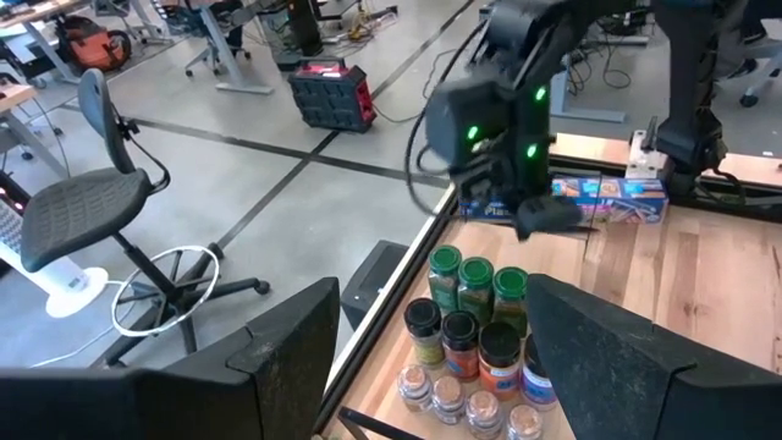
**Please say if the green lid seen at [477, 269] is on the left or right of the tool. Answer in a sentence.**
Relative to the end effector, the green lid seen at [477, 269] falls on the right.

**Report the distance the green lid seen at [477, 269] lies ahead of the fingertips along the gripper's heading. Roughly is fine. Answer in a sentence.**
The axial distance from the jaws to the green lid seen at [477, 269] is 35 centimetres.

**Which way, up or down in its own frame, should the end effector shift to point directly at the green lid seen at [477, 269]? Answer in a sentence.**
To aim directly at the green lid seen at [477, 269], the end effector must shift, in its own frame, down.

